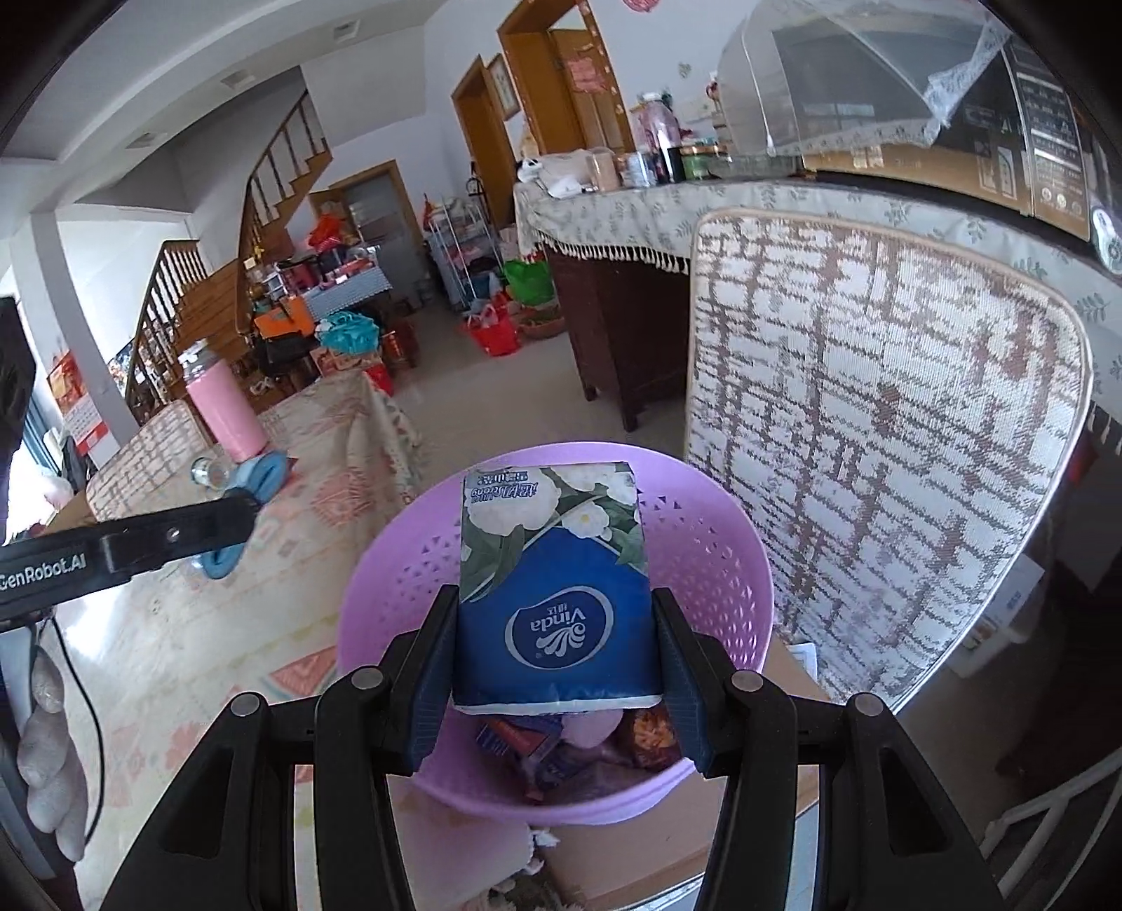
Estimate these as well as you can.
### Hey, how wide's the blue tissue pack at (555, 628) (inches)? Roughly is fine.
2 in

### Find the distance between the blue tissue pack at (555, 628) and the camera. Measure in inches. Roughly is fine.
4 in

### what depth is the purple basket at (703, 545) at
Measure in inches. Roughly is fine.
10 in

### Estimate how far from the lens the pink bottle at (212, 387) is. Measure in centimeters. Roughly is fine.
43 cm

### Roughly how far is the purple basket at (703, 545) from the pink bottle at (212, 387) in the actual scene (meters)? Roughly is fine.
0.59 m

